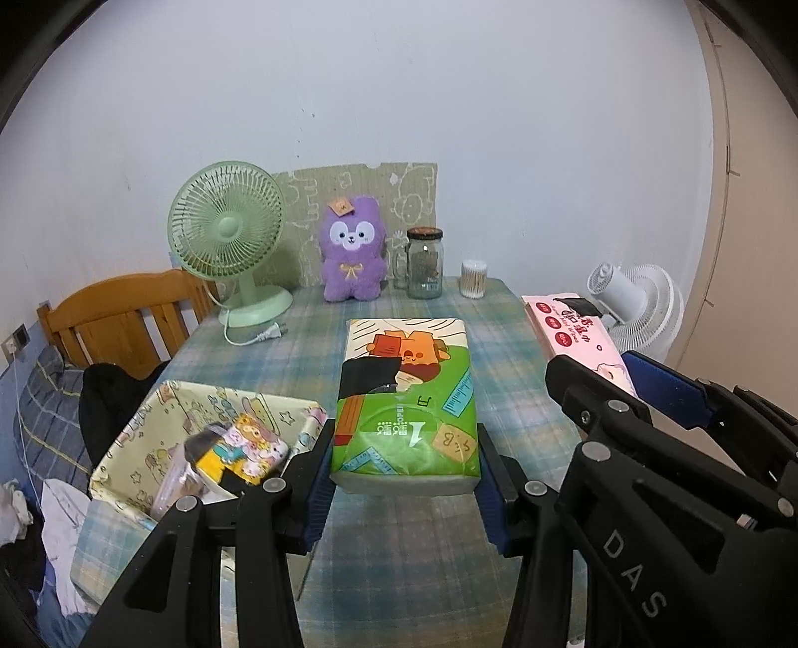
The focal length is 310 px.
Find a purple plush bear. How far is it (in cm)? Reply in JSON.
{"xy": [350, 242], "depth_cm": 57.6}
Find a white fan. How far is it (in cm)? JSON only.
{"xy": [644, 302], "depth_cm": 58.6}
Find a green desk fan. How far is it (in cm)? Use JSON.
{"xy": [228, 212], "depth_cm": 40.4}
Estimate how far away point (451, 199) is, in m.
0.628
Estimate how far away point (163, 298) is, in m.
0.628
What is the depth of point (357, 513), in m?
0.254
